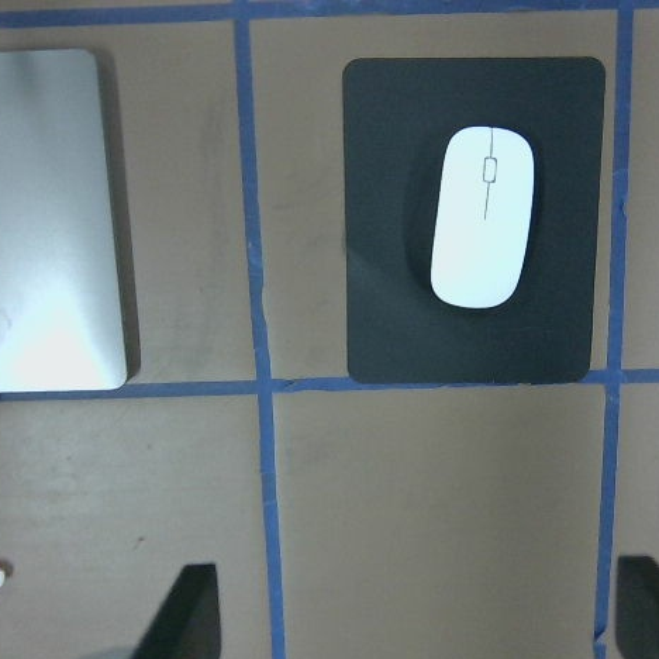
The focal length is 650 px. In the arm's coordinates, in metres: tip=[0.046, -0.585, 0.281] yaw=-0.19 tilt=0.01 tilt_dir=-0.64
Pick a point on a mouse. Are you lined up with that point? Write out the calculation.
Mouse: at (485, 200)
Spot straight below the gripper: (380, 375)
Gap right in the picture ~ 0.065 m
Gap up in the picture ~ 0.111 m
Picture right, in the arm's axes = (cos(yaw), sin(yaw)) = (cos(-0.19), sin(-0.19)) = (0.982, -0.189)
Picture up, in the arm's axes = (-sin(yaw), cos(yaw)) = (0.189, 0.982)
Move = gap right * picture right + gap up * picture up = 0.065 * (0.982, -0.189) + 0.111 * (0.189, 0.982) = (0.085, 0.097) m
Goal = tip + move = (0.046, -0.585) + (0.085, 0.097) = (0.131, -0.488) m
Length of the move = sqrt(0.085**2 + 0.097**2) = 0.129 m
Lined up (within 0.02 m)? 0.129 >= 0.02, so no
